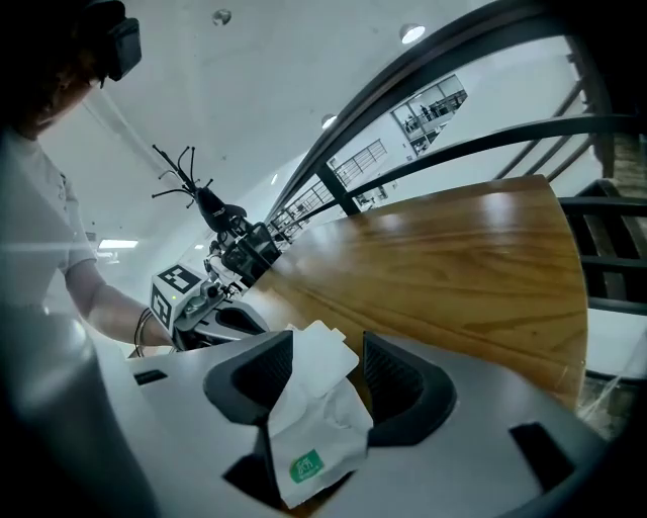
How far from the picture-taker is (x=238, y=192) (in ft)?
12.816

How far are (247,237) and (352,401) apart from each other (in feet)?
4.316

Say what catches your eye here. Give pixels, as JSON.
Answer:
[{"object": "green logo", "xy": [304, 465]}]

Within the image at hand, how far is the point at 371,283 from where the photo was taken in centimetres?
23.0

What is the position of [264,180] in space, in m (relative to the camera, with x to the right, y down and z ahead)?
(-1.852, -2.399, 4.219)

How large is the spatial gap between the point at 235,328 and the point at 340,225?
1.512 feet

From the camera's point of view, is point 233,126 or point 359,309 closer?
point 359,309

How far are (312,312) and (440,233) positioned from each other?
254 mm

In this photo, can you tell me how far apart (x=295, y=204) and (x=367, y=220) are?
5.316m

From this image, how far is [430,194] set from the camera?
29.3 cm

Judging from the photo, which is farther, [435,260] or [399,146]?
[399,146]

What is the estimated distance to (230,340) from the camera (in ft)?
0.552

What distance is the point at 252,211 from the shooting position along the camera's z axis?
15.067 ft

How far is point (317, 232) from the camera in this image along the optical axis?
0.685 metres

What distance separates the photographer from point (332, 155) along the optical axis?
0.490 m

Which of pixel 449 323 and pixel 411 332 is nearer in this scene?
pixel 449 323

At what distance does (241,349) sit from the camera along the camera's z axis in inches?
2.41

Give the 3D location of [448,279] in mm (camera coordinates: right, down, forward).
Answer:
(141, 24, 147)
